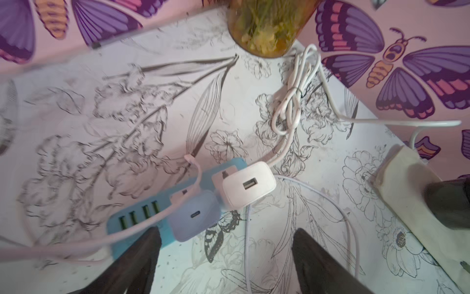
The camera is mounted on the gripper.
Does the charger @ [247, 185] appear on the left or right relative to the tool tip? Going by the photo, right.
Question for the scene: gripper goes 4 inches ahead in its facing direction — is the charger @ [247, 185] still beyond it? No.
